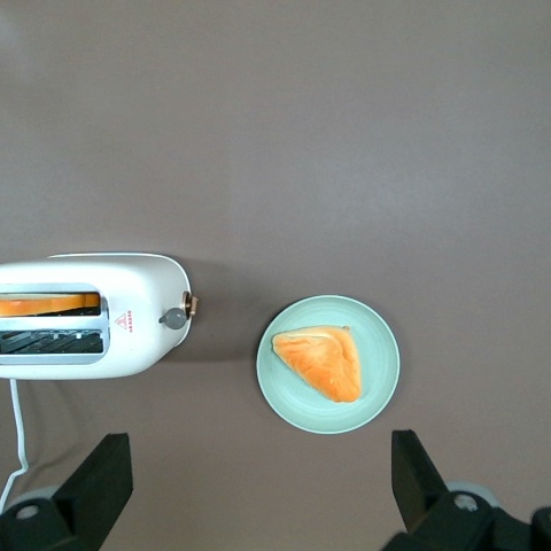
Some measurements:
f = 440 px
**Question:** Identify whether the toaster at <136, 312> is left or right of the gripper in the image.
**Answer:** Left

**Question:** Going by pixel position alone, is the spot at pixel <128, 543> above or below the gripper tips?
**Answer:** Below

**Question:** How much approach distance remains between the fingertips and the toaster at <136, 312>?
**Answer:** About 31.7 centimeters

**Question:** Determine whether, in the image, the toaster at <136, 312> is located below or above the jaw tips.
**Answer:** Above

